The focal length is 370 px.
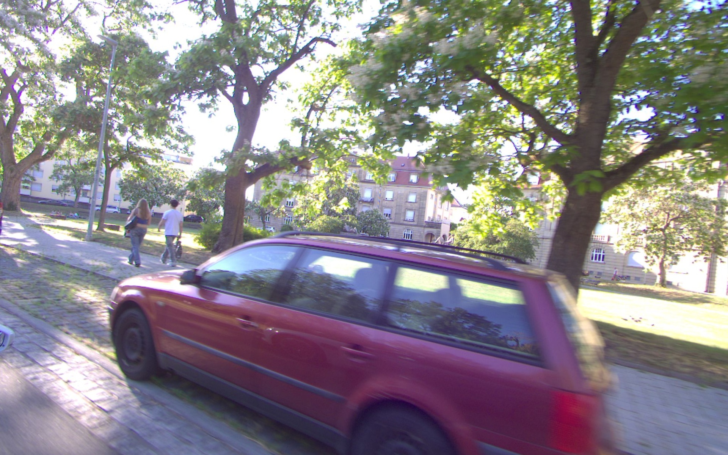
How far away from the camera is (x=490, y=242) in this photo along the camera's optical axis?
46.1m

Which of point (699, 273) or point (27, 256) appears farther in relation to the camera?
point (699, 273)

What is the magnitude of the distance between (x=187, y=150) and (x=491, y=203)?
15.0m

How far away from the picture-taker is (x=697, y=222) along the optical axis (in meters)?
34.9

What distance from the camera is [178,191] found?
6586cm

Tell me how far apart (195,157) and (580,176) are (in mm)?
18197

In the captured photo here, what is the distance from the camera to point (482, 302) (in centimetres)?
331

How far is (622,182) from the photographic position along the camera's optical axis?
6807 millimetres

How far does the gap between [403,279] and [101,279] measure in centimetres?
759

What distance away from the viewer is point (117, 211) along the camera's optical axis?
7016 cm

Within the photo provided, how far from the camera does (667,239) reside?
36151 millimetres

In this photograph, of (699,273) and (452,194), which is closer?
(452,194)

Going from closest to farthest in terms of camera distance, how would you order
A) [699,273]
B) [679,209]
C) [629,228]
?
[679,209] → [629,228] → [699,273]

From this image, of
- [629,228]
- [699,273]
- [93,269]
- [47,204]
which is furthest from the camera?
[47,204]

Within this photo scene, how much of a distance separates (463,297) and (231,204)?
1034 centimetres

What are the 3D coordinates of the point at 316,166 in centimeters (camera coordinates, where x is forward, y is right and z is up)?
(1518, -201, 277)

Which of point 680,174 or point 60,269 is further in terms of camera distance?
point 680,174

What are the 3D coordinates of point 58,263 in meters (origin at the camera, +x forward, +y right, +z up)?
(8.70, -7.15, -0.58)

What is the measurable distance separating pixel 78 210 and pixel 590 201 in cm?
7591

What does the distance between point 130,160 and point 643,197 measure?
4528 cm

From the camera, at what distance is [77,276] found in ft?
25.1

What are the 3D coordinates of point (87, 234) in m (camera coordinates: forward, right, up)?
(15.57, -11.57, 0.15)

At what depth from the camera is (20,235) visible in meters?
13.4
